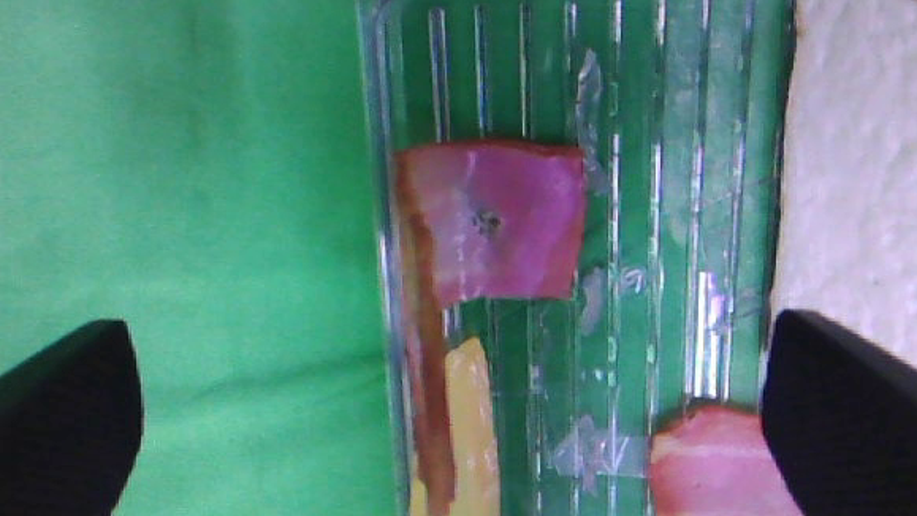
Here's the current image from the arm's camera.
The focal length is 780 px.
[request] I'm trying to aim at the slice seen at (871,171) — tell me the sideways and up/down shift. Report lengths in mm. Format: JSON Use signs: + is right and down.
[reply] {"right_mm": 92, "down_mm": -10}
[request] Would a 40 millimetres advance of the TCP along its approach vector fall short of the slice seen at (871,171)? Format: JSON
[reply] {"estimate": true}
